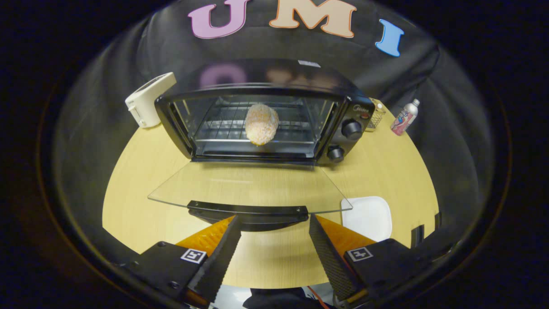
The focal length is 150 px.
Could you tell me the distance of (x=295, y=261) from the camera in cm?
18.9

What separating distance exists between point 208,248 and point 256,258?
0.573ft

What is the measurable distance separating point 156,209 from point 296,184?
32.5 centimetres

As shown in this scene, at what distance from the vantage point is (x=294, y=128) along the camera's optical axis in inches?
13.50

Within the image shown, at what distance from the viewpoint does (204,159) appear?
293mm

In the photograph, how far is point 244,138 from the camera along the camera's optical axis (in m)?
0.324

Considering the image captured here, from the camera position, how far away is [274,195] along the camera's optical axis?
0.924 feet

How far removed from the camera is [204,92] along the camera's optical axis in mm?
169

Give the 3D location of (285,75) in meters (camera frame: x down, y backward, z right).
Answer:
(-0.144, -0.203, 0.016)

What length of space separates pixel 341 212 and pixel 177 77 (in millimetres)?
938

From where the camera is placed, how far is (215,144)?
301 millimetres

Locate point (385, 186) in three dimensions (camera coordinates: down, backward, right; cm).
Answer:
(9.3, -30.2, 29.2)

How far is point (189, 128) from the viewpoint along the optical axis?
0.247 metres

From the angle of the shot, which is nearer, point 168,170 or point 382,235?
point 382,235

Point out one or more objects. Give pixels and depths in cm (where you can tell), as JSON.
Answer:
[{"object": "glass door", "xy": [247, 185]}, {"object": "toaster oven", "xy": [261, 115], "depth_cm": 25.0}]

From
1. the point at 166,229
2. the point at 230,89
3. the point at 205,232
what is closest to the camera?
the point at 205,232

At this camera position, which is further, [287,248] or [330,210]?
[330,210]

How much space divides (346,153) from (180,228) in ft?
1.245
